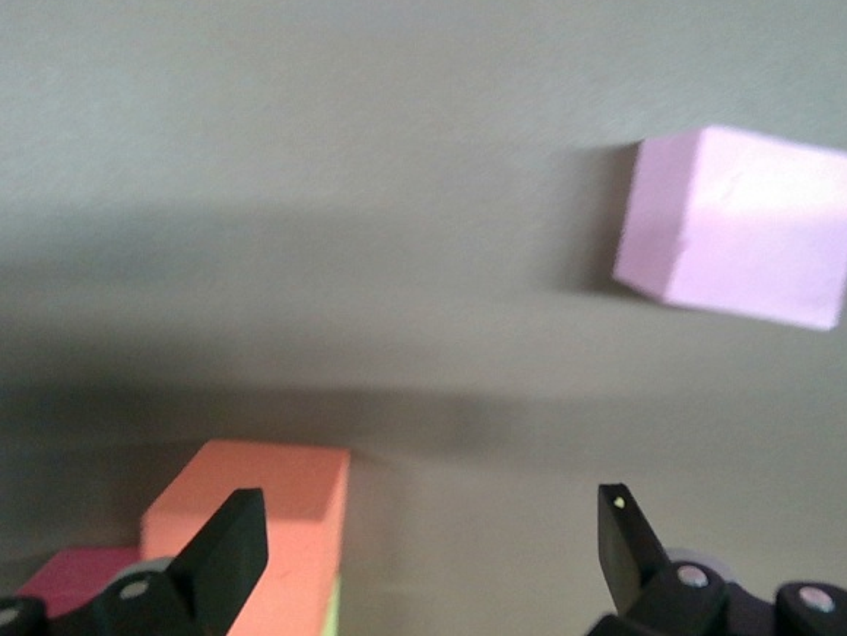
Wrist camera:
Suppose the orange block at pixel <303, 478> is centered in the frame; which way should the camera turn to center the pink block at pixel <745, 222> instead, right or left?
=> Right.
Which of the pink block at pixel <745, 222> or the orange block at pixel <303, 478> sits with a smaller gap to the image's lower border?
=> The orange block.
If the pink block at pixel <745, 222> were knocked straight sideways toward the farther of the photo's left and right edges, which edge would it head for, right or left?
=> Left.
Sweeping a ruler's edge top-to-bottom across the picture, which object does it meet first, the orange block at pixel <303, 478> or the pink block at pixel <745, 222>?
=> The pink block.
